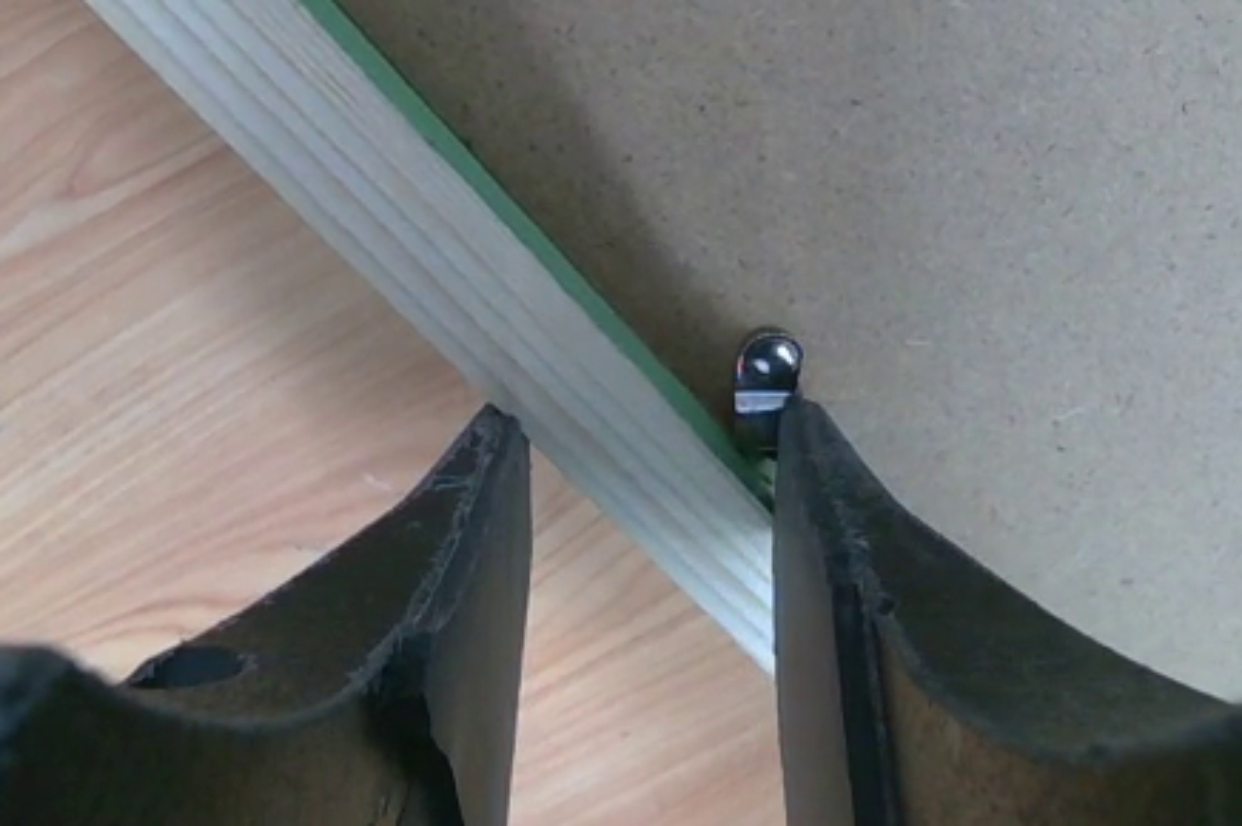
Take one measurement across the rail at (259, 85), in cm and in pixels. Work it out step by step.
Real size ~ 1.7 cm
Edges: (216, 129), (338, 6)
Size in the image = sqrt((338 - 216)**2 + (129 - 6)**2) = 173 px
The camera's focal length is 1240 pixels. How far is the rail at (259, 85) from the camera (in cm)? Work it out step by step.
Depth = focal length * real size / size in the image = 1240 * 1.7 / 173 = 12.2 cm
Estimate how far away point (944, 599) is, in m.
0.087
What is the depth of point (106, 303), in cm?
14.5
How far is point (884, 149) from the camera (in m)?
0.134
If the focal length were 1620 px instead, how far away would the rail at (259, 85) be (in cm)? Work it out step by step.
Depth = focal length * real size / size in the image = 1620 * 1.7 / 173 = 15.9 cm
